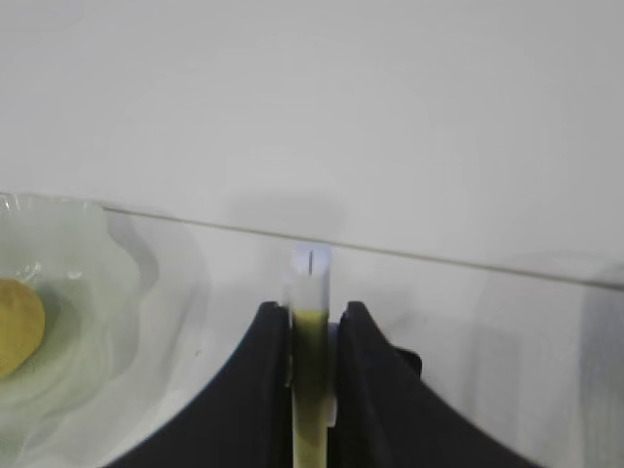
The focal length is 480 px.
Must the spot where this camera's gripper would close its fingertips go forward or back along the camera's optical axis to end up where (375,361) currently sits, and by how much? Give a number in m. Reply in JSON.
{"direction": "back", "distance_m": 0.034}

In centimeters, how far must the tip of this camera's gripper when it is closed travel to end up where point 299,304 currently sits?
0.9

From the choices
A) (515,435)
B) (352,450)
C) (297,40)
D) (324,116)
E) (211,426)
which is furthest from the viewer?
(297,40)

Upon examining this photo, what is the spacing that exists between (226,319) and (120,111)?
0.942 feet

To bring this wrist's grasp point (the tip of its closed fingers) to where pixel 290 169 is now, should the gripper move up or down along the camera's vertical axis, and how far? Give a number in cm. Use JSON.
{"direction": "up", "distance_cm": 6.9}

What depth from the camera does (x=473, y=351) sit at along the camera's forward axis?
1.117 ft

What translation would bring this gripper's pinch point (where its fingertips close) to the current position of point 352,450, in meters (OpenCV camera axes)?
(0.008, 0.020, -0.029)

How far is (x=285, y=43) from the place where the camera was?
0.559 meters

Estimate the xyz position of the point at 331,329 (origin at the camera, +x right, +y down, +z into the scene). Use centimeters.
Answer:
(0.4, 2.8, 11.6)

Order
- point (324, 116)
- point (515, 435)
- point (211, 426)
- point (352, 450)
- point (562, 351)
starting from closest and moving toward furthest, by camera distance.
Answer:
point (211, 426), point (352, 450), point (515, 435), point (562, 351), point (324, 116)

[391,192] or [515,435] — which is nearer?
[515,435]

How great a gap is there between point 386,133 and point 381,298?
0.566ft

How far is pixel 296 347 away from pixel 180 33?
0.567 meters

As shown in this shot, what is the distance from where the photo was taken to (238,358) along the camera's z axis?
0.090 m

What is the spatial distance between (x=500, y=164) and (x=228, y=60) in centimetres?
32.2

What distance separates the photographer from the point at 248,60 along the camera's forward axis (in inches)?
21.64

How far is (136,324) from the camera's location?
1.253 ft

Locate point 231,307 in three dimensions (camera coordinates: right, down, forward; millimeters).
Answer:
(-66, 73, 380)

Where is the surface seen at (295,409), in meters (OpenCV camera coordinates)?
(-0.005, 0.048, 0.120)

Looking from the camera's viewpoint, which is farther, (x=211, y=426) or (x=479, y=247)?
(x=479, y=247)

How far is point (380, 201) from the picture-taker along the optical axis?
42.1 cm

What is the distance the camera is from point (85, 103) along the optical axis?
0.543m

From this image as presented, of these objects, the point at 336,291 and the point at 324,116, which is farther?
the point at 324,116

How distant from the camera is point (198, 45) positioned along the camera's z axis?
57.7cm

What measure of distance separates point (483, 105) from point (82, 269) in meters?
0.395

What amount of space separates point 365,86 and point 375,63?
0.117 feet

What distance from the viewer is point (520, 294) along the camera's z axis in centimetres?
35.9
